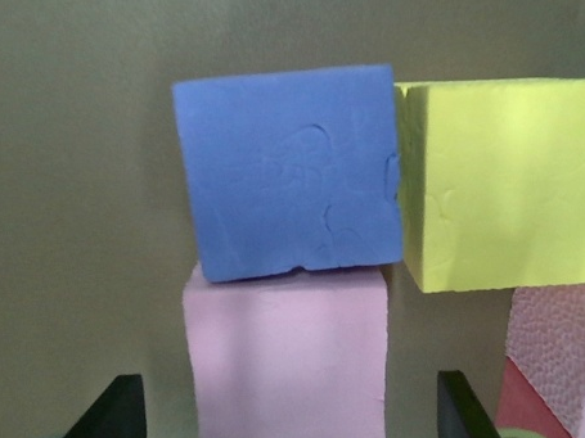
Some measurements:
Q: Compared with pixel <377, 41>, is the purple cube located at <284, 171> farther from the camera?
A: No
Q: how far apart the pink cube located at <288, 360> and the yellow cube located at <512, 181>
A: 8.5 cm
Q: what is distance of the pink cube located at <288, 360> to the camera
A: 15.3 cm
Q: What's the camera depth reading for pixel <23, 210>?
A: 20.4 cm
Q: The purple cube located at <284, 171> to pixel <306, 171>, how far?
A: 0.6 cm
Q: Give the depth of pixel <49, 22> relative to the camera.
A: 18.3 cm
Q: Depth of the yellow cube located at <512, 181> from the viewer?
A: 13.8 cm
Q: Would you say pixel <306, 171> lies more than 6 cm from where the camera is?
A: Yes
